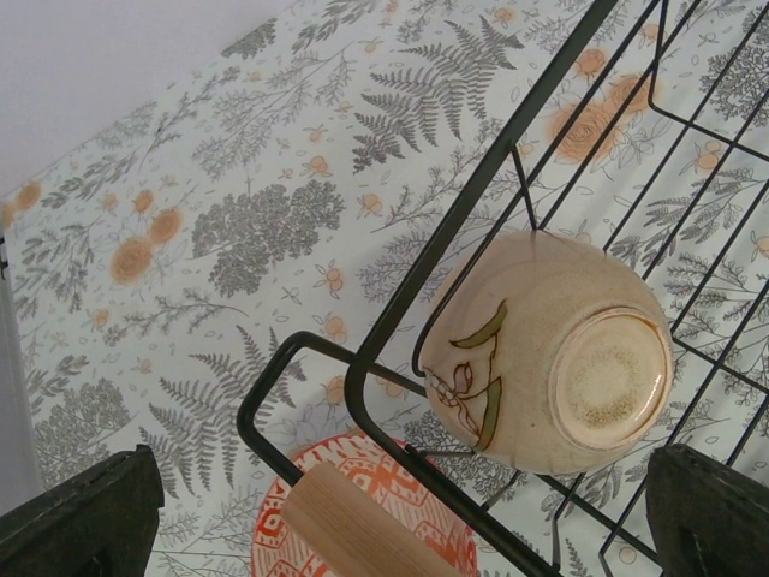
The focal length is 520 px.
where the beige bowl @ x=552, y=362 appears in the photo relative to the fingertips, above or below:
Above
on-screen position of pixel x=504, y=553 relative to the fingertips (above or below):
Below
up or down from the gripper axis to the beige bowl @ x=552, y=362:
Down
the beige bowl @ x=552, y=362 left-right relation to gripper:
Right
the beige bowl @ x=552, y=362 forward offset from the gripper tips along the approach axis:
10cm
